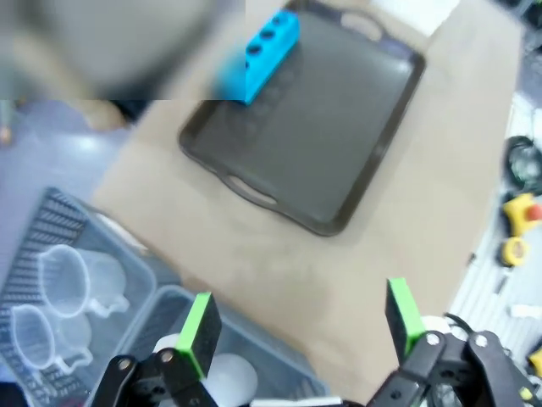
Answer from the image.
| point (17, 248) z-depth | 331 mm |
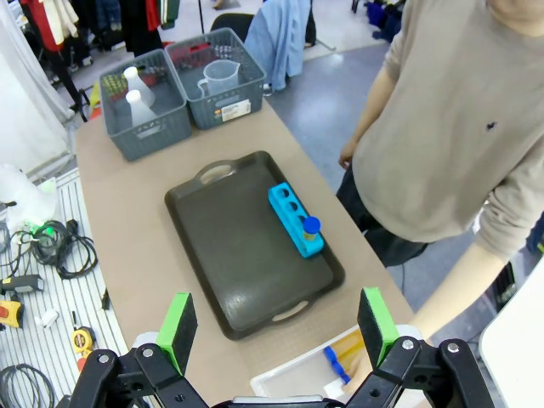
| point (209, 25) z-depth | 2512 mm |
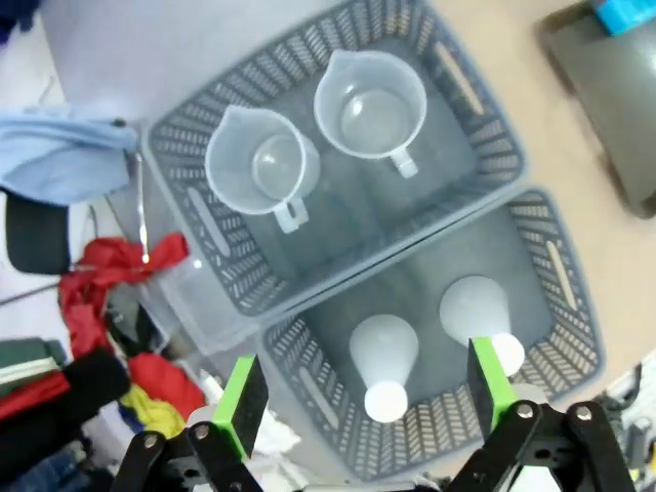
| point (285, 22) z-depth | 1257 mm |
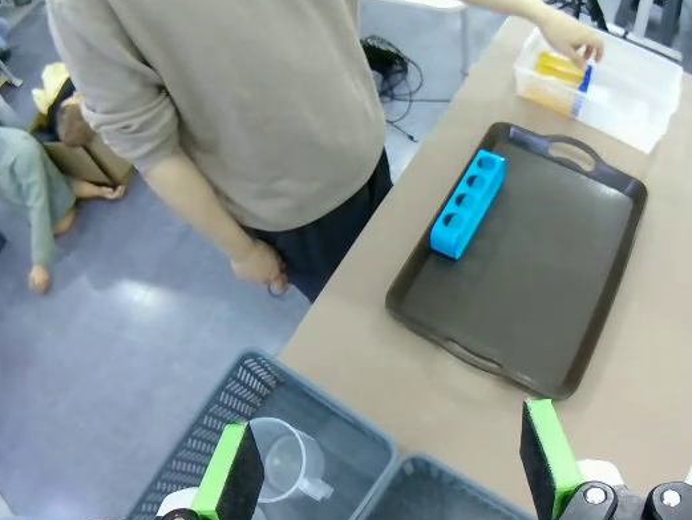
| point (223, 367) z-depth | 1675 mm |
